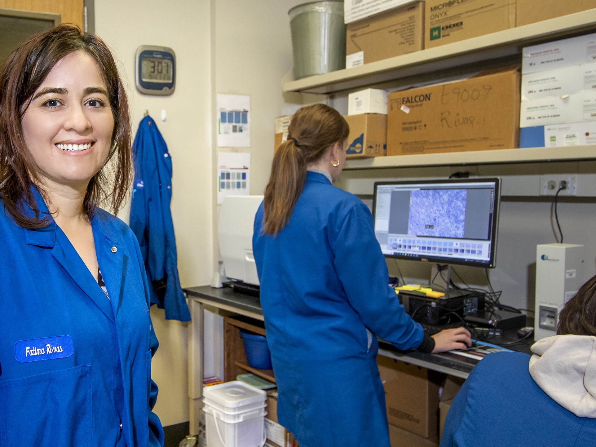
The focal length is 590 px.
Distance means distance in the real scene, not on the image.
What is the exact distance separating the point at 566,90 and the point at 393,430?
4.25 feet

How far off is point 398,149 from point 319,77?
60cm

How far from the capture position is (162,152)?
288cm

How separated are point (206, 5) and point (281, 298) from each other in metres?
1.90

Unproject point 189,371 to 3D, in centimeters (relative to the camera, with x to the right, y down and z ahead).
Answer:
(-55, 75, 297)

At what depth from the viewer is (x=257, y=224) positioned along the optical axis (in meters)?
1.96

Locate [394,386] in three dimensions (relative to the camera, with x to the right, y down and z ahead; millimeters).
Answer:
(344, 591, 2160)

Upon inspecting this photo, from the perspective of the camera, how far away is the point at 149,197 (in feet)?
9.26

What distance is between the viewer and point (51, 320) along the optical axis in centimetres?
87

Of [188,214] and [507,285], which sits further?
[188,214]

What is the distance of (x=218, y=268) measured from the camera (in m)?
3.02

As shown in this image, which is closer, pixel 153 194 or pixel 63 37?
pixel 63 37

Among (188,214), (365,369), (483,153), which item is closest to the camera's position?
(365,369)

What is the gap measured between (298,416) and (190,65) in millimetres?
1940

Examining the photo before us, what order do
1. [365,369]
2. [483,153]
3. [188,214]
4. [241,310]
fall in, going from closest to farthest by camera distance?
1. [365,369]
2. [483,153]
3. [241,310]
4. [188,214]

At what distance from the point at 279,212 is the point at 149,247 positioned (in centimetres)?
121

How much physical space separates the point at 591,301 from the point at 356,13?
1.91 meters

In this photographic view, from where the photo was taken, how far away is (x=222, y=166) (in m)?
3.12

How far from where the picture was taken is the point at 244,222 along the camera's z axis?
2681 millimetres

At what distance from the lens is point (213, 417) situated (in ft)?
8.50

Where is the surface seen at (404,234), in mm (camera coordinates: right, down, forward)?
(437, 47, 2472)

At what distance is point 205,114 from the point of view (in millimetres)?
3090

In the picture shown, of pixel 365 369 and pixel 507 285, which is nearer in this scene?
pixel 365 369
